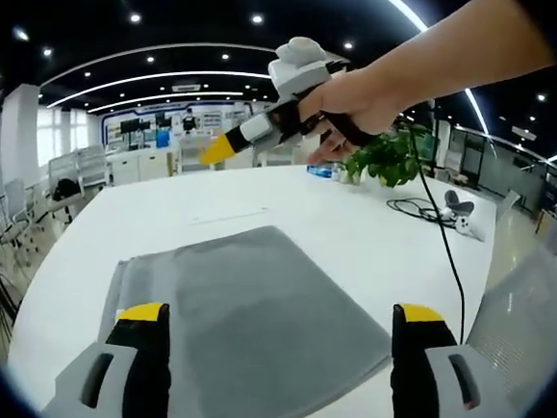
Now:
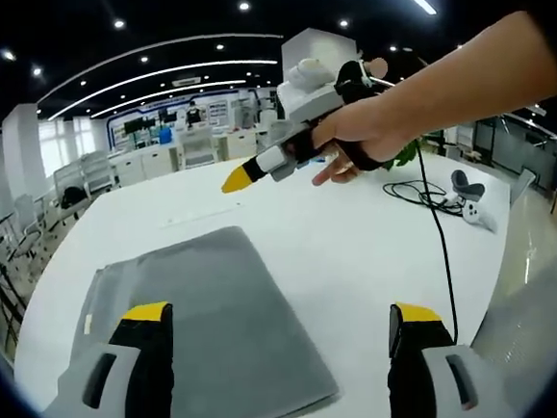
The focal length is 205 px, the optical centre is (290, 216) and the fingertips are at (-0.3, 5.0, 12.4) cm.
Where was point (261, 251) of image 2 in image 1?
[304, 249]
